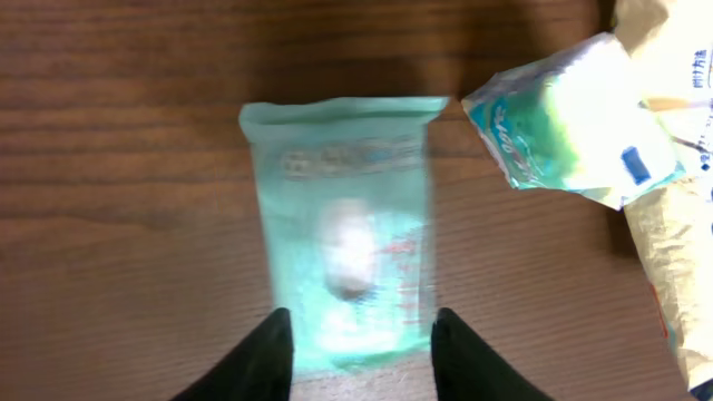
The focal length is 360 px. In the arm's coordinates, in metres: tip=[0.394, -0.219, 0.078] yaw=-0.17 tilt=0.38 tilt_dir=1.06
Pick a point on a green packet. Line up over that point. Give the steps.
Green packet: pixel (342, 245)
Where the gripper would land: (335, 255)
Error right in the picture ≈ 0.003 m
Error up in the picture ≈ 0.005 m
Picture right, in the arm's axes = (cos(yaw), sin(yaw)) = (cos(-0.17), sin(-0.17)) = (0.986, -0.169)
Picture up, in the arm's axes = (-sin(yaw), cos(yaw)) = (0.169, 0.986)
Move = error right × picture right + error up × picture up = 0.003 × (0.986, -0.169) + 0.005 × (0.169, 0.986) = (0.004, 0.004) m
Target = tip + move = (0.394, -0.219) + (0.004, 0.004) = (0.398, -0.215) m
Length of the move = √(0.004² + 0.004²) = 0.006 m
Lined up before moving (within 0.02 m)? 0.006 < 0.02, so yes
